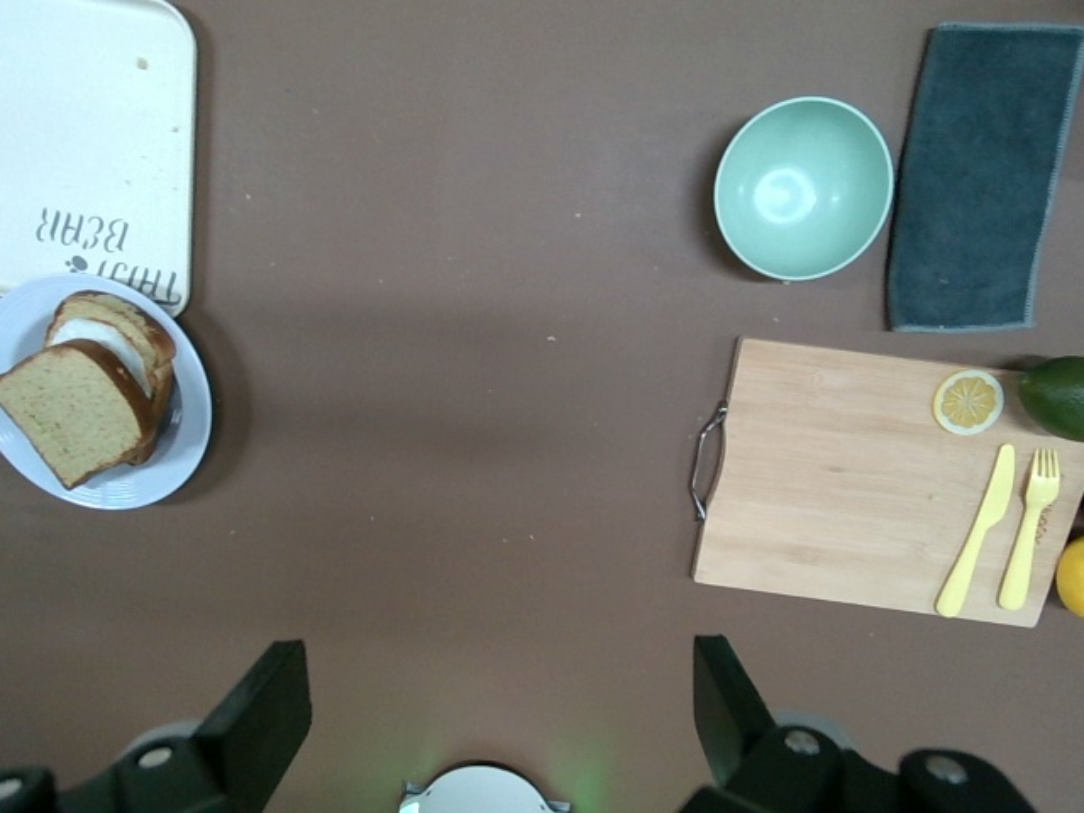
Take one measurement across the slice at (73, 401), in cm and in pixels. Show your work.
True size ≈ 10.8 cm
Edge pixels: (36, 354), (122, 461)
Apparent size = √((122 - 36)² + (461 - 354)²) = 137 px
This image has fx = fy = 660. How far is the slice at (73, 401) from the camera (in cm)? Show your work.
Distance from the camera = focal length × true size / apparent size = 660 × 10.8 / 137 = 52.0 cm
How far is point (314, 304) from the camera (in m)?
0.589
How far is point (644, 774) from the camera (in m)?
0.695
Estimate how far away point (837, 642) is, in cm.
64.3
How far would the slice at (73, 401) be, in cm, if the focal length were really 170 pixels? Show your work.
Distance from the camera = focal length × true size / apparent size = 170 × 10.8 / 137 = 13.4 cm
